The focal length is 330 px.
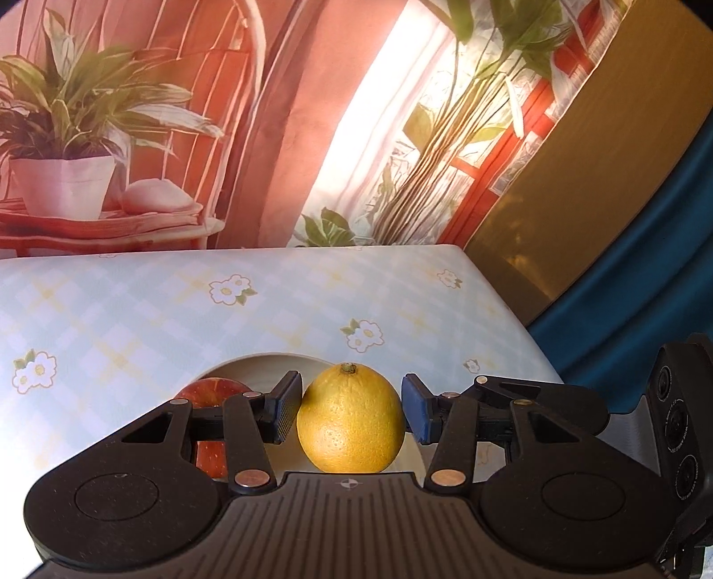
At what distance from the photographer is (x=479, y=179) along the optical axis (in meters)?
0.518

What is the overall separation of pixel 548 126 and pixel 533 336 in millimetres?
517

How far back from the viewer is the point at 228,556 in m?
0.039

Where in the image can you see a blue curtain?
[646, 267]

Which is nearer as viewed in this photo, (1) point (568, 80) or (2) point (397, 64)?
(2) point (397, 64)

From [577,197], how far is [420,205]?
34.8cm

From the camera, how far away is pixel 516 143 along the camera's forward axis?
1.553 ft

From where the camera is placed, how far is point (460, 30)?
28.0 centimetres

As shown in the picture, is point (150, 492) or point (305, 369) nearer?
point (150, 492)

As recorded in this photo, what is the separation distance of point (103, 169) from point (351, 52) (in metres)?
0.279

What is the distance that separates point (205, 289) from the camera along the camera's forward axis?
272mm

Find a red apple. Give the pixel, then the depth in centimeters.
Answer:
(210, 392), 16.0 centimeters

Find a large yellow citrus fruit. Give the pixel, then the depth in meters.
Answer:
(351, 426), 0.124 meters

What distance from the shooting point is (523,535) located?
41mm

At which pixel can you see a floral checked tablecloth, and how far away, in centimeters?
(134,312), 22.6 centimeters

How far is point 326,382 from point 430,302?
0.280 meters

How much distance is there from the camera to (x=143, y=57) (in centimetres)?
18.7

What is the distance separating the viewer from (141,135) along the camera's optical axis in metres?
0.245

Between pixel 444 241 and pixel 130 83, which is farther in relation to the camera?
pixel 444 241

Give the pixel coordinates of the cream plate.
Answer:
(268,363)

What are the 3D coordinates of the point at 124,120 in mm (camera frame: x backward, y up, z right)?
(-223, 169, -212)

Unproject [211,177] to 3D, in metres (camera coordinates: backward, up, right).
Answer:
(-0.326, 0.136, -0.152)
